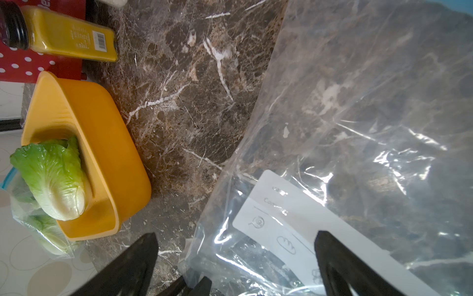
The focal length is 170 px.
what in-plane offset gets the end effector aligned with the yellow tray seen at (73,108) in the wrist cam view
I need it in cm.

22.0 to the left, 3.2 up

The yellow jar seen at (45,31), left or right of the fingertips, and how much (cm)?

21.6 to the left

If the end effector should aim straight at the white label seen at (99,36), what in-plane move is needed (cm)?

19.2 to the left, 11.3 up

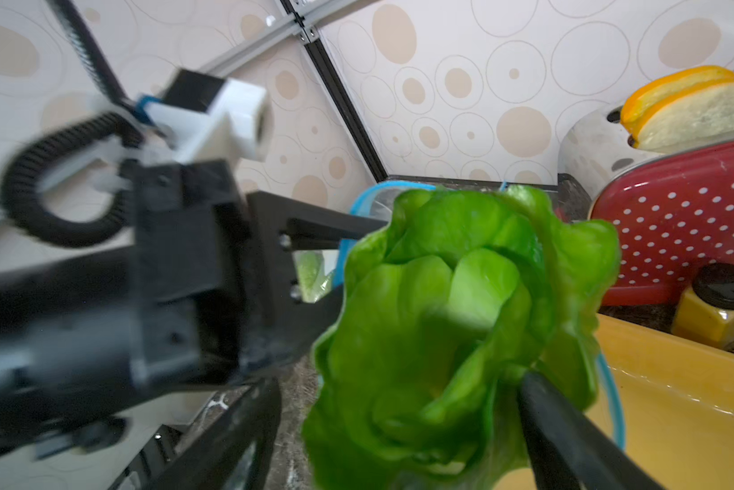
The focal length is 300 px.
what in-plane offset gets the end effector aligned with the yellow tray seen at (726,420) in the wrist cam view
I need it in cm.

32.2 to the right, 20.9 down

